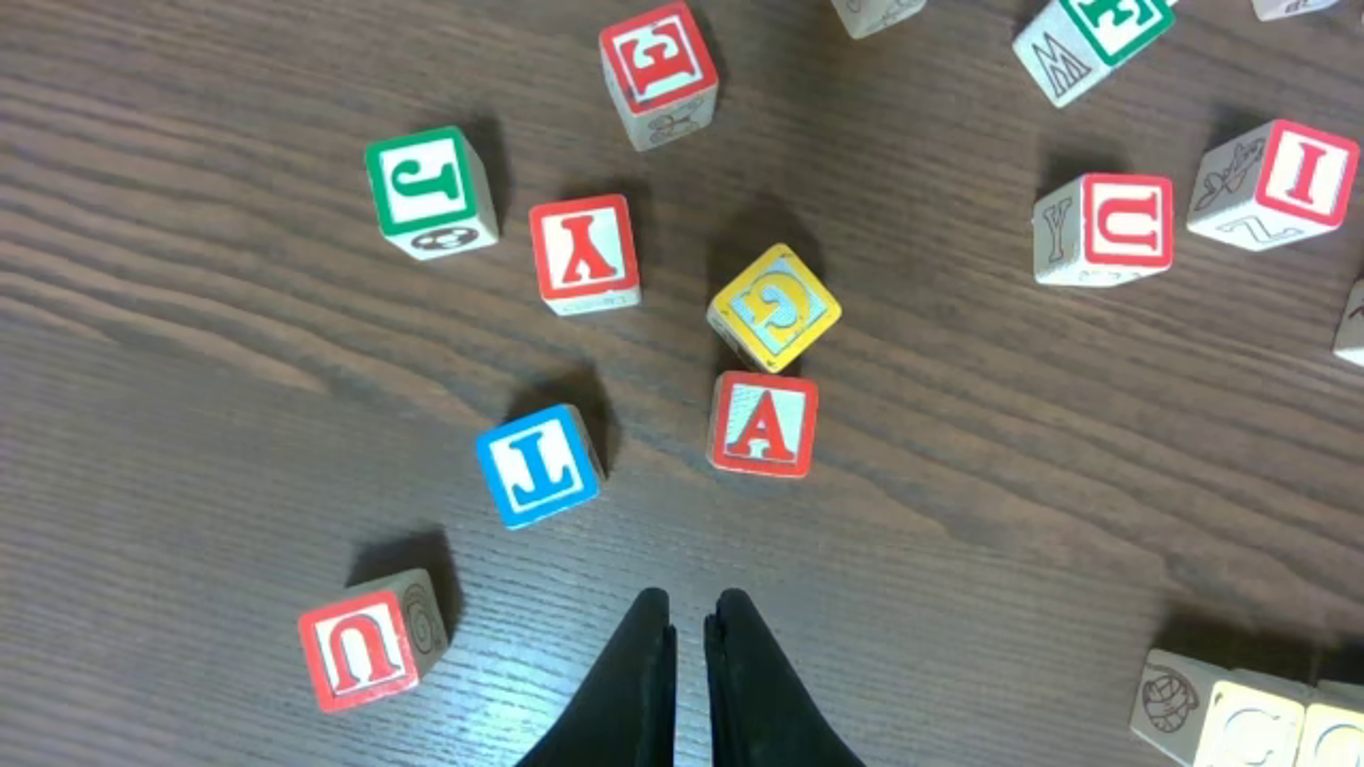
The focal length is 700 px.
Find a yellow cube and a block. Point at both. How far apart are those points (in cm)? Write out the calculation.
Yellow cube: pixel (774, 309), depth ≈ 21.3 cm
Block: pixel (429, 177), depth ≈ 21.2 cm
Difference in the image plane ≈ 11.4 cm
Depth difference = 21.3 - 21.2 = 0.1 cm
Distance = sqrt(difference in the image plane^2 + depth difference^2) = sqrt(11.4^2 + 0.1^2) = 11.4 cm
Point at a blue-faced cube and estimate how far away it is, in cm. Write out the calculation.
Location: (538, 459)
Opposite edges: (488, 486), (589, 446)
Size in pixels = sqrt((589 - 488)^2 + (486 - 446)^2) = 109 px
Physical size ≈ 3.3 cm
Distance from the camera = focal length * physical size / size in pixels = 700 * 3.3 / 109 = 21.2 cm
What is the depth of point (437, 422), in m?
0.239
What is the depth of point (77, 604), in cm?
23.1
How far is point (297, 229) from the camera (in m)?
0.240
